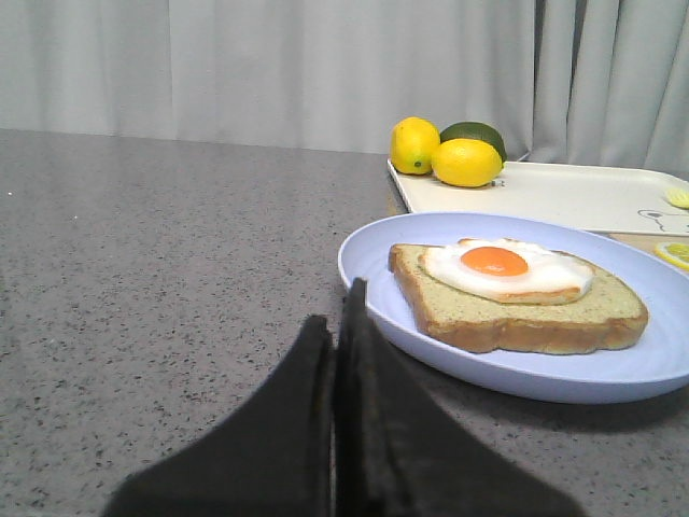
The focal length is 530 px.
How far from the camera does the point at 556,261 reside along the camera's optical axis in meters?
0.337

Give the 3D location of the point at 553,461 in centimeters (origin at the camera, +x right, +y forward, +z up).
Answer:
(8.7, 22.3, -9.5)

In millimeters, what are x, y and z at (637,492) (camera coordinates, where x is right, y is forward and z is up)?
(116, 210, -102)

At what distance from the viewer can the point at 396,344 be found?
0.274m

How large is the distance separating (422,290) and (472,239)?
81 millimetres

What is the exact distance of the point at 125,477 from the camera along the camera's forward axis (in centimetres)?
20.0

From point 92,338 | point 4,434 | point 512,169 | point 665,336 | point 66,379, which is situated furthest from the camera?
point 512,169

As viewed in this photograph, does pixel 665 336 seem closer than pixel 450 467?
No

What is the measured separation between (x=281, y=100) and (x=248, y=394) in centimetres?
57.0

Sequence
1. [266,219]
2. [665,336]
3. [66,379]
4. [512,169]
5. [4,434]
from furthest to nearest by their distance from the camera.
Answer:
[512,169]
[266,219]
[665,336]
[66,379]
[4,434]

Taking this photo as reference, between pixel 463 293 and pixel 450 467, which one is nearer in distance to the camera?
pixel 450 467

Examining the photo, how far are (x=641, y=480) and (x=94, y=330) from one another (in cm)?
27.5

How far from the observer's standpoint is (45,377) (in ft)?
0.830

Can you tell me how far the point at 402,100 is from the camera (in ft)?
2.496

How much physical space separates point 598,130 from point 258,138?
0.502 metres

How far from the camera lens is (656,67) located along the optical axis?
2.477ft

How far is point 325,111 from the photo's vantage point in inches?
30.01

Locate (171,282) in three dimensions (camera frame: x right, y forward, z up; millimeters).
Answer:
(-116, 354, -32)

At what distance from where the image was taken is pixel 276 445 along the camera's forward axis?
0.222 ft

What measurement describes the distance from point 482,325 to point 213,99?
58.2 centimetres

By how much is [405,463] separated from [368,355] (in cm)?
3.4

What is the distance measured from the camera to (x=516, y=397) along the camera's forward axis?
0.858 feet
